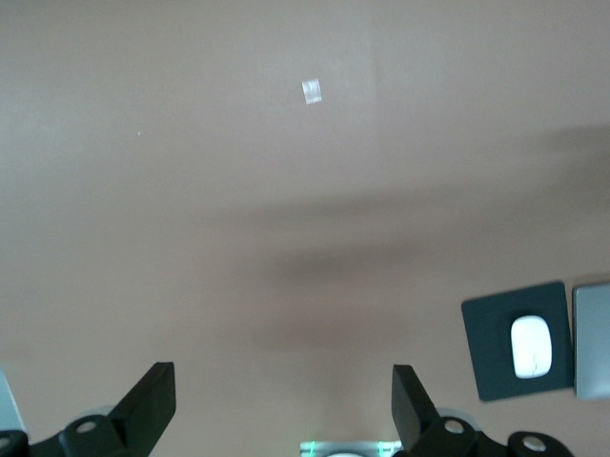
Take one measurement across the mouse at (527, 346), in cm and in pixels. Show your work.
Actual size ≈ 6.1 cm
Edges: (512, 348), (550, 344)
Apparent size = √((550 - 512)² + (348 - 344)²) = 38 px
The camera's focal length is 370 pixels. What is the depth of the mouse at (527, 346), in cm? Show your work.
Distance = focal length · actual size / apparent size = 370 · 6.1 / 38 = 59.4 cm
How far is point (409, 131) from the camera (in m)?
0.544
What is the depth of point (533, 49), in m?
0.499
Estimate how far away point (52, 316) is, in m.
0.692
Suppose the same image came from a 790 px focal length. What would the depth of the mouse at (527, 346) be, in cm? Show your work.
Distance = focal length · actual size / apparent size = 790 · 6.1 / 38 = 126.8 cm
